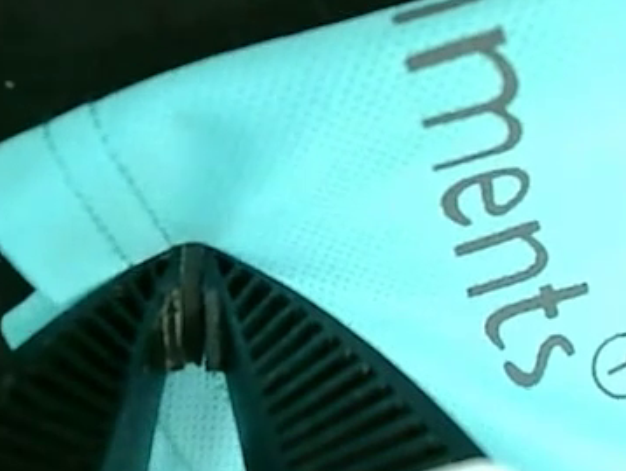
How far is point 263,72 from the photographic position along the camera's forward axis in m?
0.12

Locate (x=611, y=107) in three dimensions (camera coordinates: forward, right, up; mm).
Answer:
(135, 50, 22)

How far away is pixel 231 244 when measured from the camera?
13.0 centimetres

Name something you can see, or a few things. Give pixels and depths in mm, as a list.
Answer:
- grey letters [499,240]: 140 mm

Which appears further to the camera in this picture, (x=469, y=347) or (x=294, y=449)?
(x=469, y=347)

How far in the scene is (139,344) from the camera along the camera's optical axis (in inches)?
4.24

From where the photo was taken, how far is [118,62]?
12.6 centimetres

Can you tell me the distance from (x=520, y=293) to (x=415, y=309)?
19 mm

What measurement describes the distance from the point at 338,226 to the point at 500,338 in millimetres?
38

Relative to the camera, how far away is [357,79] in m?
0.12

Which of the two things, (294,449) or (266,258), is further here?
(266,258)

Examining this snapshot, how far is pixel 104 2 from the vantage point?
0.398 feet

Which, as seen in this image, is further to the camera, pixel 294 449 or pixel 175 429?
pixel 175 429

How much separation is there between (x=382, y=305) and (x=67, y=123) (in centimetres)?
6.1

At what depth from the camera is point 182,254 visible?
0.13m

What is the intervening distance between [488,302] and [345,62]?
0.167ft

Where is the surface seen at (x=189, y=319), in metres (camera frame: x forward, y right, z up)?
(0.125, -0.019, -0.013)

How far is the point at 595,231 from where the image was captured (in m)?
0.14
